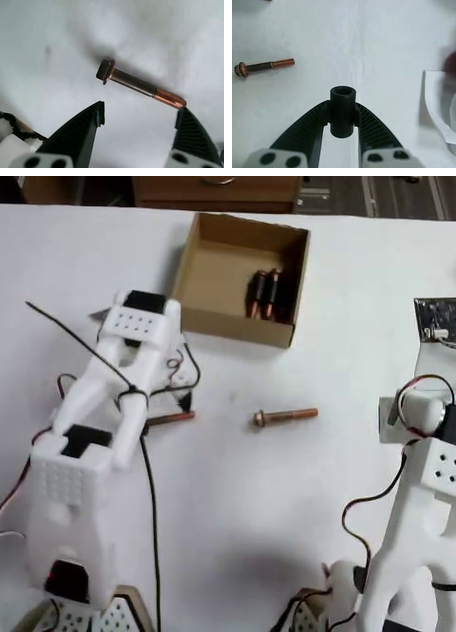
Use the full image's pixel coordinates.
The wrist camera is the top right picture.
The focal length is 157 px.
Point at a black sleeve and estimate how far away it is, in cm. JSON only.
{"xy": [342, 96], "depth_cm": 11.4}
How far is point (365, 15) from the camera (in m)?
0.236
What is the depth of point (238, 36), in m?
0.216
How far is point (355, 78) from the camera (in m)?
0.234
